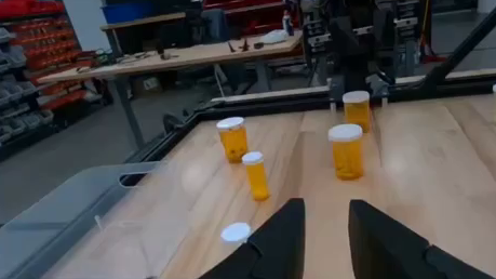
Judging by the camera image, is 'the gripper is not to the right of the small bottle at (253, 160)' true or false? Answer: false
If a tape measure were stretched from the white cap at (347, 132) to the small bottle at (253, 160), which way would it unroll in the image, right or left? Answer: left
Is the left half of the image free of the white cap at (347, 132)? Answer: yes
